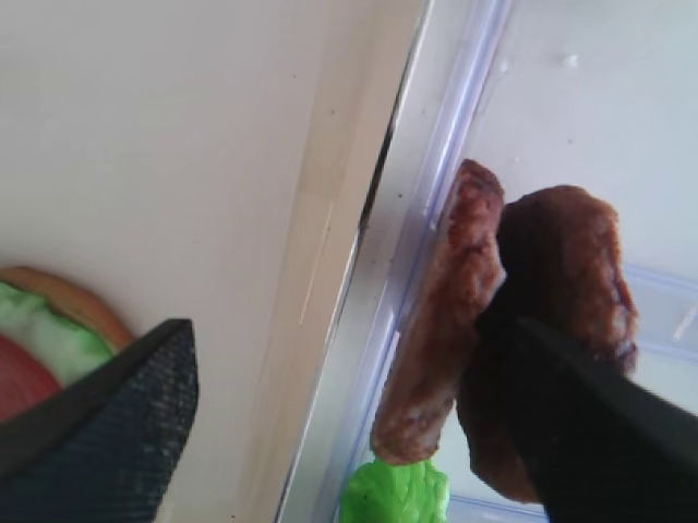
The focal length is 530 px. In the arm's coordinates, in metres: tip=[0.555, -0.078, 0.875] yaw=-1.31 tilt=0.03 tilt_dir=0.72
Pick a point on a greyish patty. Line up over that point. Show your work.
Greyish patty: at (443, 315)
Where the gripper would land: (352, 232)
Error right in the picture ≈ 0.020 m
Error up in the picture ≈ 0.010 m (measured in the arm's xy plane; from this camera angle, the point appears below the landing spot)
Picture right, in the arm's axes = (cos(yaw), sin(yaw)) = (cos(-1.31), sin(-1.31)) = (0.258, -0.966)
Picture up, in the arm's axes = (-sin(yaw), cos(yaw)) = (0.966, 0.258)
Move = error right × picture right + error up × picture up = 0.020 × (0.258, -0.966) + 0.010 × (0.966, 0.258) = (0.015, -0.017) m
Goal = tip + move = (0.555, -0.078) + (0.015, -0.017) = (0.570, -0.095) m
Distance to move = √(0.015² + (-0.017)²) = 0.023 m
Lined up to begin with (within 0.02 m)? 0.023 ≥ 0.02, so no
